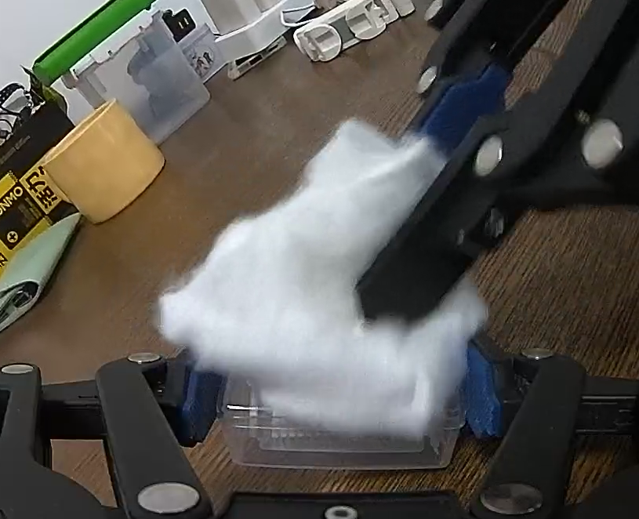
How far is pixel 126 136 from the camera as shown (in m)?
0.492

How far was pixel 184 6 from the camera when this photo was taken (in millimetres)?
760

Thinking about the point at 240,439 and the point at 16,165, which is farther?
the point at 16,165

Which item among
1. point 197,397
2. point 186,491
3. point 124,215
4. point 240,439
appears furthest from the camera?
point 124,215

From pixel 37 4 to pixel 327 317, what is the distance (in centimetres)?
73.3

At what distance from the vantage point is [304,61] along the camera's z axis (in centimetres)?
52.2

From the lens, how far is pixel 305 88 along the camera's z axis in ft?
1.472

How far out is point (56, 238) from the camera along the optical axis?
511 mm

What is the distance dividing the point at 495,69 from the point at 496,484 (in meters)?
0.093

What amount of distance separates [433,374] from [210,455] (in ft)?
0.303

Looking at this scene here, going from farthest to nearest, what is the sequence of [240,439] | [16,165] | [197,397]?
[16,165], [240,439], [197,397]

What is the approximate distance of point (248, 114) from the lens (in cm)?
49.3

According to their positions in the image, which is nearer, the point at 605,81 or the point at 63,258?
the point at 605,81

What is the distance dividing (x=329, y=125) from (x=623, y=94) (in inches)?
11.60

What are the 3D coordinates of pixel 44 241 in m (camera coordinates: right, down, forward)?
(-0.267, -0.012, 0.522)

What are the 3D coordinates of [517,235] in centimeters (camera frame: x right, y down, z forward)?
(6.7, -0.7, 19.0)

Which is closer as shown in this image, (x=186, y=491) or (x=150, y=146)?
(x=186, y=491)

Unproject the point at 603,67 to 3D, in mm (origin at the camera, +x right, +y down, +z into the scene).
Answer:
(45, -29, 80)

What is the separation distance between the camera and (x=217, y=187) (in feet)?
1.298

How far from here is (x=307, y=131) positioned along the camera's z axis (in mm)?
376

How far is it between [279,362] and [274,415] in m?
0.022

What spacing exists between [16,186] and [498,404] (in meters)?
0.634

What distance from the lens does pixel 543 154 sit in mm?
88
